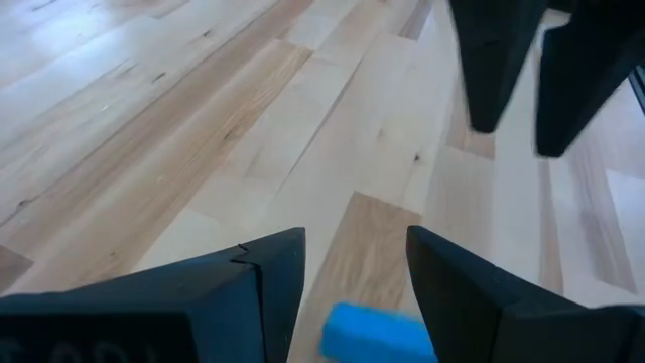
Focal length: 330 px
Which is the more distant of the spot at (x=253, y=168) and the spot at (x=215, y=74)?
The spot at (x=215, y=74)
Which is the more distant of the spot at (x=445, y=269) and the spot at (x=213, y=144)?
The spot at (x=213, y=144)
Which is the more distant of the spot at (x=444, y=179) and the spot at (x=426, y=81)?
The spot at (x=426, y=81)
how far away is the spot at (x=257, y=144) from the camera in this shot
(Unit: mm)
Roughly 235 millimetres
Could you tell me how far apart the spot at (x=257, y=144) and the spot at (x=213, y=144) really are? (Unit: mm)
Roughly 31 millimetres
